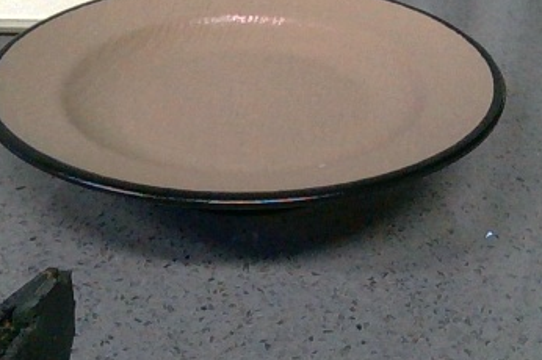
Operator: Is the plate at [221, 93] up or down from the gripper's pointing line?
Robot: down
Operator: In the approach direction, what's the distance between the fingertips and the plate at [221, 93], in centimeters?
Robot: 21.6 centimeters
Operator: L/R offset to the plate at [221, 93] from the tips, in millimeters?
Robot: 29 millimeters to the left
